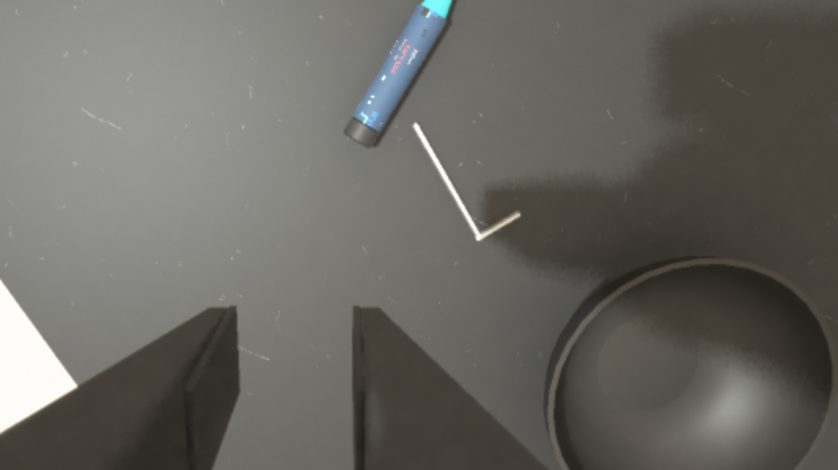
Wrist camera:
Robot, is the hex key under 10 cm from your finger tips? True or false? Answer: false
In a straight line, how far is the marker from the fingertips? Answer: 23 cm
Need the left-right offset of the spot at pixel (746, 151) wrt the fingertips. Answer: right by 23 cm
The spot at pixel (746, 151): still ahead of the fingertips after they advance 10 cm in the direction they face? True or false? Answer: true
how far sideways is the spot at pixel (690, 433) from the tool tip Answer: right by 21 cm
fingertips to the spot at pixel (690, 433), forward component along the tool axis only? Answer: 23 cm
